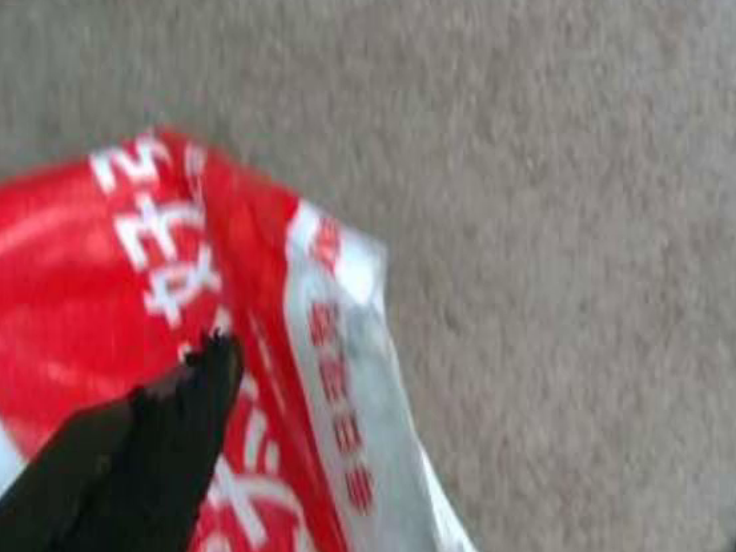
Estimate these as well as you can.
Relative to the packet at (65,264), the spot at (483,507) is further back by 56 millimeters.
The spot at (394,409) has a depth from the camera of 118 millimeters.
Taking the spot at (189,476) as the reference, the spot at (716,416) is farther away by 152 millimeters.
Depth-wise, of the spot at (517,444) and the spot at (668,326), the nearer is the spot at (517,444).
